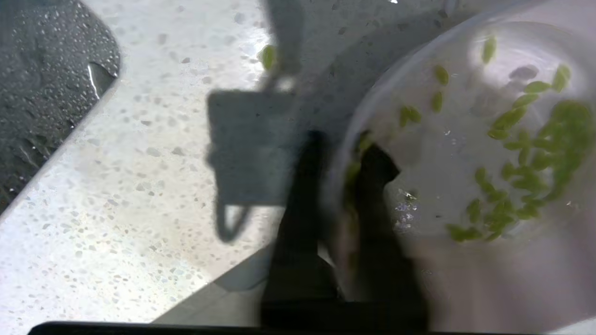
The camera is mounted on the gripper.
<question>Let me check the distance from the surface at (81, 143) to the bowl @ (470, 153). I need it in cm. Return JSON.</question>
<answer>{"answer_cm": 15.9}</answer>
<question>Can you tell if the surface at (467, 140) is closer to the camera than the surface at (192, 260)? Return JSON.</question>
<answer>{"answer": true}</answer>
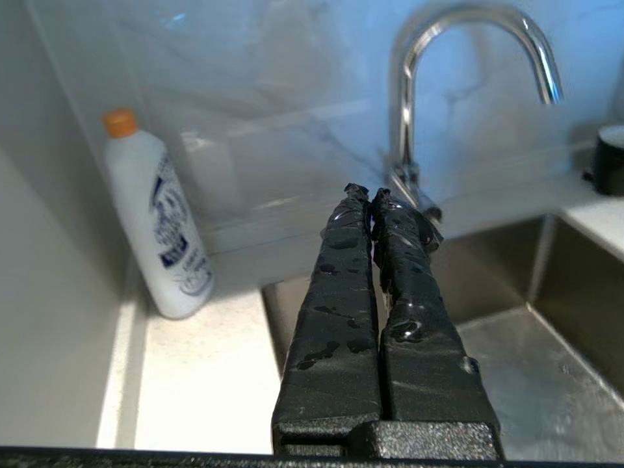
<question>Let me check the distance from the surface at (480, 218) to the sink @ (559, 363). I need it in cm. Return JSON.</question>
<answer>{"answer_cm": 27.4}</answer>
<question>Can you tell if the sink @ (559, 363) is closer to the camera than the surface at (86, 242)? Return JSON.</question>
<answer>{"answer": false}</answer>
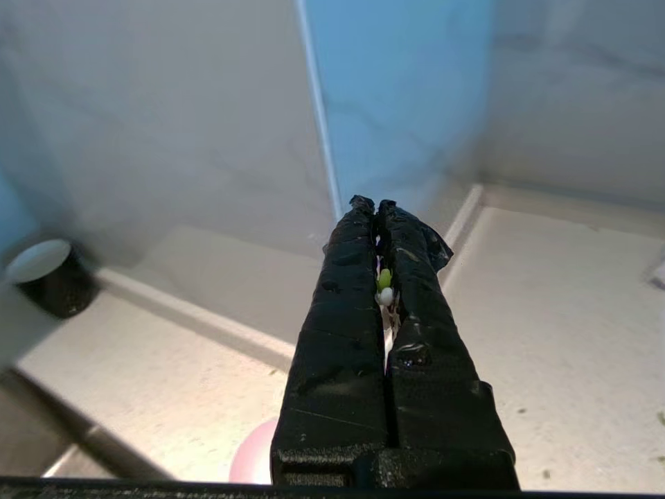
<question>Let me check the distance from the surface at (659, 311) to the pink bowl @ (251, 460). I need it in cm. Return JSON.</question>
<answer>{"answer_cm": 50.5}</answer>
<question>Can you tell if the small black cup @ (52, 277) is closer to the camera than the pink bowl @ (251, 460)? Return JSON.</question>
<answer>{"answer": false}</answer>
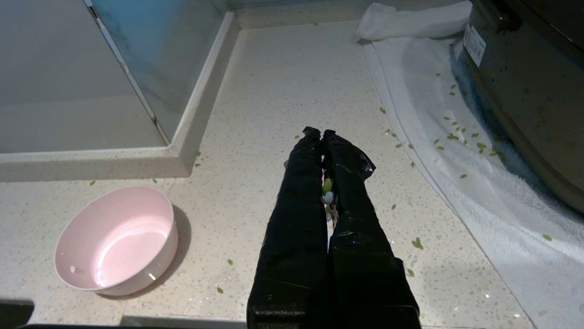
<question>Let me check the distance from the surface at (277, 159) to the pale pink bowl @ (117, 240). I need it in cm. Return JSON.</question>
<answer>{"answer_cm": 21.3}</answer>
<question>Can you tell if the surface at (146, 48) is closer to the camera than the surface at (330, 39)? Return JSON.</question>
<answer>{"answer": true}</answer>
